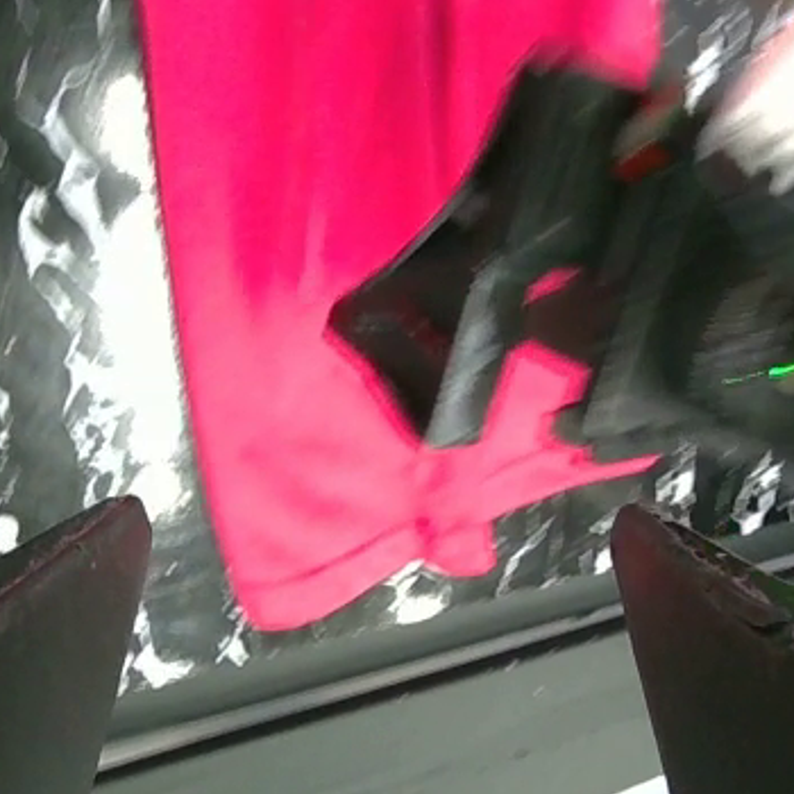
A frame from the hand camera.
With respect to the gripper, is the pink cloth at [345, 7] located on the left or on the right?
left
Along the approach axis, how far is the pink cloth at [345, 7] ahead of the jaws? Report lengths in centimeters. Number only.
20.8
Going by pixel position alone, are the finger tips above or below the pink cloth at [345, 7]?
below
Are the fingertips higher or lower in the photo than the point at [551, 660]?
higher
